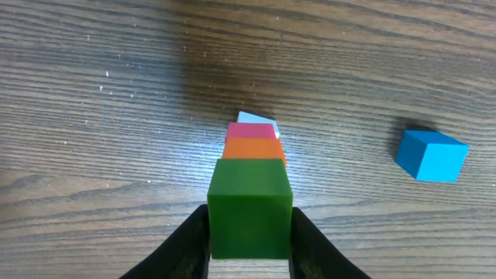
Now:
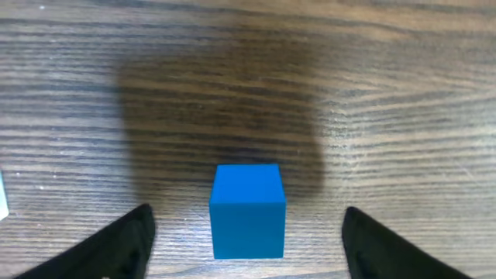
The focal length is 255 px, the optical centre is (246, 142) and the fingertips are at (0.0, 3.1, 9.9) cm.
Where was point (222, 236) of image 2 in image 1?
[430, 164]
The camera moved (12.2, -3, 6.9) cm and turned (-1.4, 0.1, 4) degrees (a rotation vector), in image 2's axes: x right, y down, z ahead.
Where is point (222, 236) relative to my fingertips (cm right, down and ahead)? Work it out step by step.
Match in image 1: (430, 164)
Lens distortion: small
With the camera's turn undone = (430, 164) rotated by (1.4, -0.1, -4) degrees = (430, 145)
Disparity in x = 430 - 222 = 208 px
Pixels from centre = 430 - 246 = 184 px
Depth = (focal length * move right - pixels from centre * move ahead) / disparity = (255 * 12.2 - 184 * 6.9) / 208 = (3111 - 1269.6) / 208 = 1841.4 / 208 = 8.9 cm
Right of the camera = (x - centre x) * depth / focal length = (222 - 246) * 8.9 / 255 = -0.8 cm
Down from the camera = (y - centre y) * depth / focal length = (236 - 142) * 8.9 / 255 = 3.3 cm
From the fingertips = (right, down, depth) - fingertips = (-0.8, 3.3, 8.9) - (0.0, 3.1, 9.9) = (-0.8, 0.2, -1.0) cm
Between the fingers? yes
